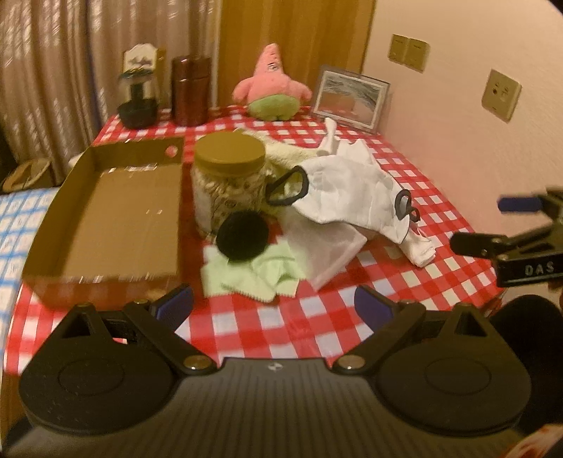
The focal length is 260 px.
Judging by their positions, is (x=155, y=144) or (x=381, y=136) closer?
(x=155, y=144)

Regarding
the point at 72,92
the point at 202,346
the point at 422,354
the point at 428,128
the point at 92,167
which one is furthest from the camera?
the point at 72,92

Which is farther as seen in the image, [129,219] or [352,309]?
[129,219]

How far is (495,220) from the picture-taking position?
0.399 m

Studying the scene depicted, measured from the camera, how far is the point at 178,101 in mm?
618

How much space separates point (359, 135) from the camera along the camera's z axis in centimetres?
72.1

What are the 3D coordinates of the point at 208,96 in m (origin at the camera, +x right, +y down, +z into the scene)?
(-0.186, -0.351, 0.654)

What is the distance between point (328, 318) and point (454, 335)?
0.247m

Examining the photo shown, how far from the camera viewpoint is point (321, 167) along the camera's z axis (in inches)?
13.06

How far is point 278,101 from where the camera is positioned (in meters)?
0.667

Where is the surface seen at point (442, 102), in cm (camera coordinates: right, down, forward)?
(40.9, -29.5, 49.7)

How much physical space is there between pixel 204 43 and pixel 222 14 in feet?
2.845

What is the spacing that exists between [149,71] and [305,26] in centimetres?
49.3

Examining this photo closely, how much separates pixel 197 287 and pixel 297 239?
14.6 cm

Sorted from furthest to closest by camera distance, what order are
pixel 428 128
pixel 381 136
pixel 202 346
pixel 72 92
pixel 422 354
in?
pixel 72 92
pixel 381 136
pixel 428 128
pixel 202 346
pixel 422 354

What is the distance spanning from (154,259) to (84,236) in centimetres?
14.1

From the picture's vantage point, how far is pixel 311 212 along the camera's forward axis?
31.7 centimetres

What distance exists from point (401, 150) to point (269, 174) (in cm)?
48.4

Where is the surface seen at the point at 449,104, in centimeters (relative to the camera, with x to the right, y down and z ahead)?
(41.4, -28.1, 47.7)

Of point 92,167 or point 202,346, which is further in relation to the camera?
point 92,167

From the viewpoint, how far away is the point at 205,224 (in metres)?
0.351

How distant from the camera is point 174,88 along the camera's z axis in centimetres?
59.9

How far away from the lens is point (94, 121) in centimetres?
134.9
